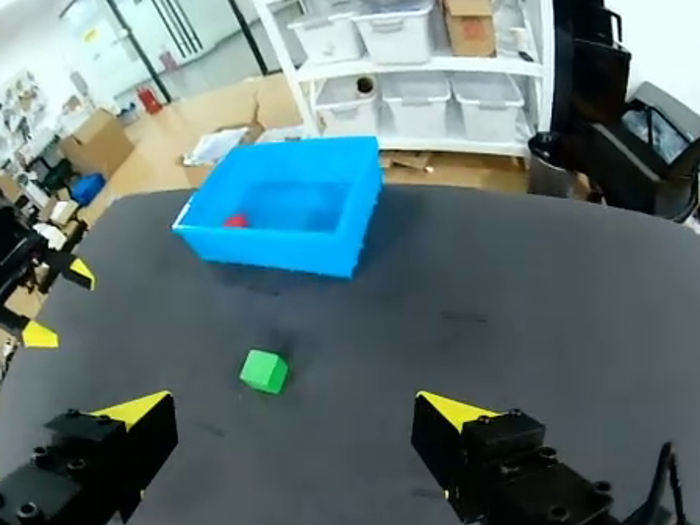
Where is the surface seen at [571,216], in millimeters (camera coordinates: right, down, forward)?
(270, -59, 333)

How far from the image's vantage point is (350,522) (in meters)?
0.202

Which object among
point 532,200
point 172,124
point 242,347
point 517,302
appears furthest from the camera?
point 172,124

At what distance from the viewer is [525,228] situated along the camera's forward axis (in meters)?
0.339

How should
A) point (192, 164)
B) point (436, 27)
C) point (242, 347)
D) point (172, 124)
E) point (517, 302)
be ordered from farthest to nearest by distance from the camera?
point (172, 124)
point (192, 164)
point (436, 27)
point (242, 347)
point (517, 302)

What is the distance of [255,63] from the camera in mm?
2964

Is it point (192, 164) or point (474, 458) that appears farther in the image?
point (192, 164)

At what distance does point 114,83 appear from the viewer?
3106 mm

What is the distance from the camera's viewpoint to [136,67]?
9.704 ft

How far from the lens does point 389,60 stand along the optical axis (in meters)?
1.108

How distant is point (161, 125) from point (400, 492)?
378.0 cm

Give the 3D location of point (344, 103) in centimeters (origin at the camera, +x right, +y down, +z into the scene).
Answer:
(-0.7, -71.0, 136.2)

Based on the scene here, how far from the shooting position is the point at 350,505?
0.696 feet

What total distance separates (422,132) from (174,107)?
3.247m

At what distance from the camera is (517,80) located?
1.231 meters

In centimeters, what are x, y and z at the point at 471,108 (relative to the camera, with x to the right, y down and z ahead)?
(52.5, -64.8, 122.4)

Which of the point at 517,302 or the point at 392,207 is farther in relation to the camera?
the point at 392,207

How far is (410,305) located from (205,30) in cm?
377.9

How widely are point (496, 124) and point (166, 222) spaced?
132.6 cm

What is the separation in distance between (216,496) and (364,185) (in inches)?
13.79

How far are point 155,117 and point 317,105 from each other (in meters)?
3.007

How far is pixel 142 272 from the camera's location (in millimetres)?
434

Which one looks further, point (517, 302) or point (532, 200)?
point (532, 200)
